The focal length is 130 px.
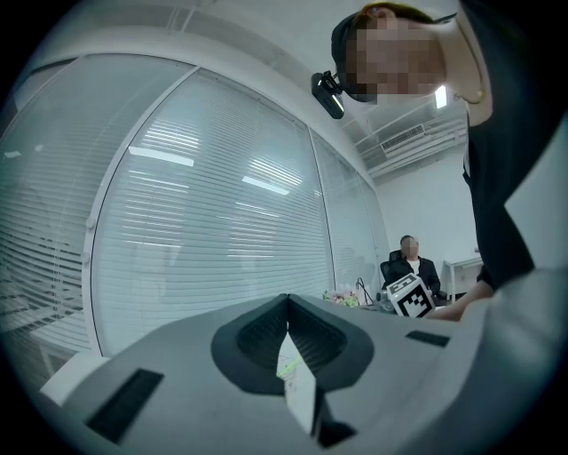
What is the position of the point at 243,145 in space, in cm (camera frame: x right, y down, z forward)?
(-20.6, -40.8, 59.2)

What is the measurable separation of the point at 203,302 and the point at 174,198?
350mm

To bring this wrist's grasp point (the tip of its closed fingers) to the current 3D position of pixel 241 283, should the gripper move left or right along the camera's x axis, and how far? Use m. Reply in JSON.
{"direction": "left", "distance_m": 0.164}

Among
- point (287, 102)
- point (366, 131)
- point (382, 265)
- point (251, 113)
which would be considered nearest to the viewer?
point (251, 113)

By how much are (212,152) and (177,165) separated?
0.158 m

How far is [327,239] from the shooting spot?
82.3 centimetres

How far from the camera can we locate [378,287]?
129.3cm

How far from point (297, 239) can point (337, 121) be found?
235.0cm

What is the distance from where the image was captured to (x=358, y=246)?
1.107m

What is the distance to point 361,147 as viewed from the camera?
7.431ft

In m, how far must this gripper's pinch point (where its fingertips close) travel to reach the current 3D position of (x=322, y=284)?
0.689

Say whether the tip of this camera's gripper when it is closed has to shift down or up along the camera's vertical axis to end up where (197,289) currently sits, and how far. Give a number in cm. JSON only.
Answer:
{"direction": "down", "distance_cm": 14.2}

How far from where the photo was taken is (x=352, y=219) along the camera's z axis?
1.161 meters

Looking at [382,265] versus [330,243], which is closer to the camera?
[330,243]

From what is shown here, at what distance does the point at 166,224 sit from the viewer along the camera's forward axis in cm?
33.5

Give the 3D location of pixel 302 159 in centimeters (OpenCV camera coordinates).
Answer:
(12.1, -47.7, 88.3)

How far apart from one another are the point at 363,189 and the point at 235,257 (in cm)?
189.1

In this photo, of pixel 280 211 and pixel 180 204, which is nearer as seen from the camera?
pixel 180 204

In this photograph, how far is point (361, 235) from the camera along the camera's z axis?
123.3 cm

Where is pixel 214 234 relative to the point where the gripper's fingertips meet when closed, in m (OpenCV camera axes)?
(-0.252, -0.029, 0.321)

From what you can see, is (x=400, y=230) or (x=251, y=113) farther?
(x=400, y=230)

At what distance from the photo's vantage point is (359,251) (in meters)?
1.118

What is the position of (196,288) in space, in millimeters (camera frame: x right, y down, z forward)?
(-276, 192, 354)

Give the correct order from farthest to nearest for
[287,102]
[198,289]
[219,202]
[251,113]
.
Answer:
[287,102] > [251,113] > [219,202] > [198,289]

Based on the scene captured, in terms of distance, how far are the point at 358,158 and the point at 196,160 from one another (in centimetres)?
253.3

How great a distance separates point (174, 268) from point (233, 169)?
44.2cm

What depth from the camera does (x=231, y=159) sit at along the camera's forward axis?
0.532m
